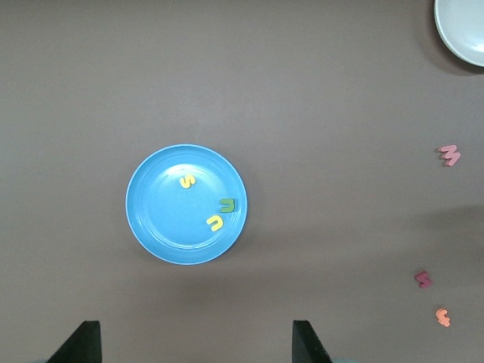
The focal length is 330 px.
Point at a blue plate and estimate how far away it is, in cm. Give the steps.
Location: (186, 199)
Edge pixels: (126, 204), (247, 204)
Span in pixels = 247 - 126 = 121 px
True span: about 19.7 cm
Distance from the camera = focal length * true span / span in pixels = 330 * 19.7 / 121 = 53.7 cm
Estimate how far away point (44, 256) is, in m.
0.564
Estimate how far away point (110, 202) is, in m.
0.553
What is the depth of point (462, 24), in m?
0.507
